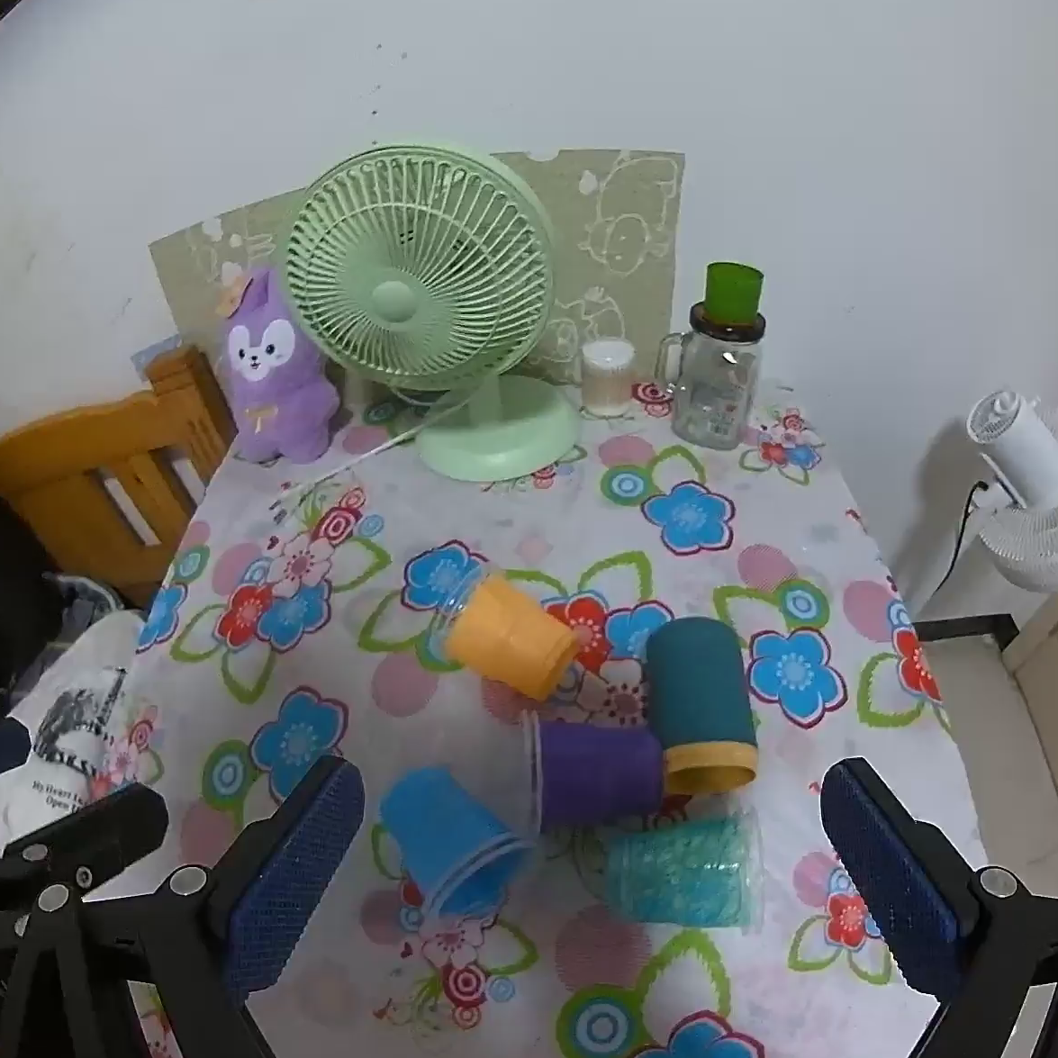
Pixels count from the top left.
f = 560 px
the green fan at (x=416, y=254) depth from viewpoint ... 11.8in.
est. distance the white fan at (x=1046, y=477) to the purple plush rabbit at (x=286, y=404) ... 36.1in.
gripper opening for the orange cup at (x=492, y=628) ... 2.4in.
the white fan at (x=1046, y=477) compared to the orange cup at (x=492, y=628), nearer ... The orange cup.
the orange cup at (x=492, y=628) to the blue cup at (x=461, y=855) dist ... 5.8in.
